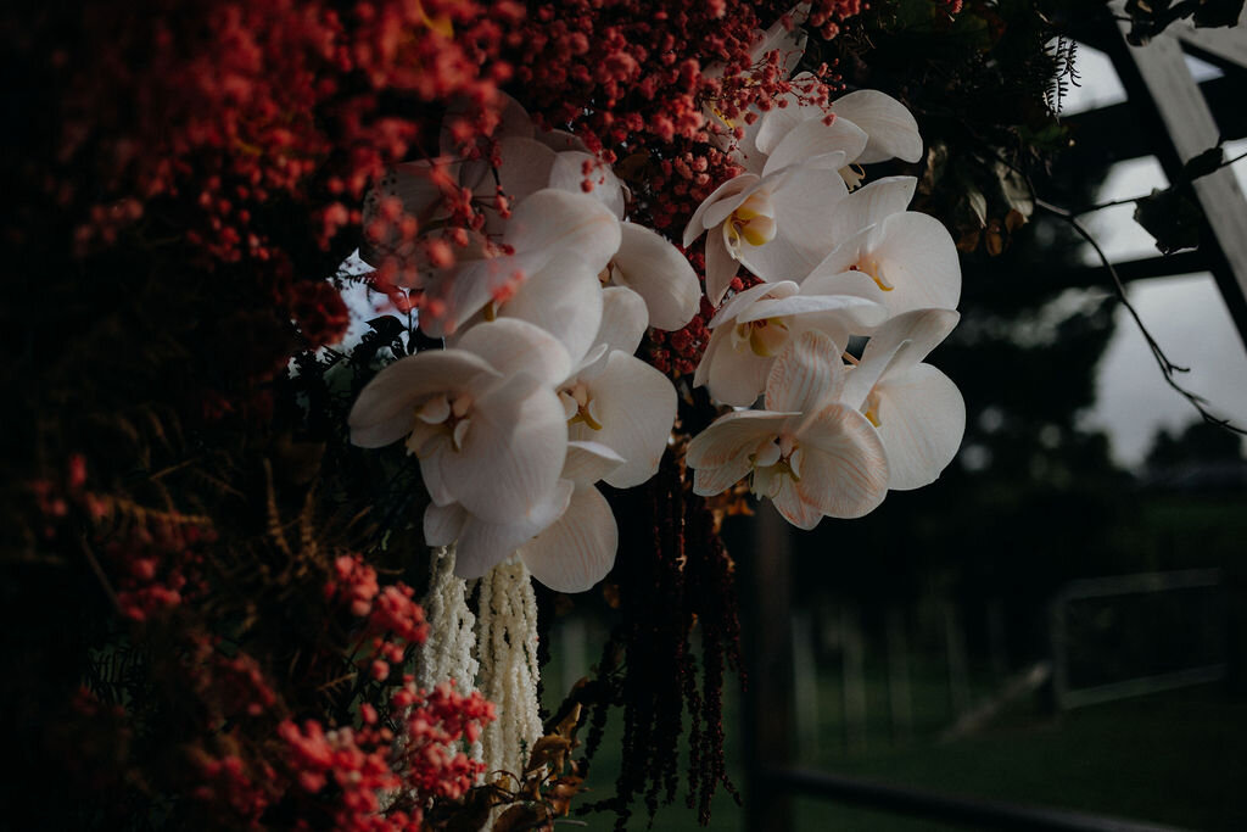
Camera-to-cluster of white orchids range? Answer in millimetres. 660
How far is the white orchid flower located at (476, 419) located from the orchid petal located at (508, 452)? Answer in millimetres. 22
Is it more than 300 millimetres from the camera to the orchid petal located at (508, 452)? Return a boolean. true
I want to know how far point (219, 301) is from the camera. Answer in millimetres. 580
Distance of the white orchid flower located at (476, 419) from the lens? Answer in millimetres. 578
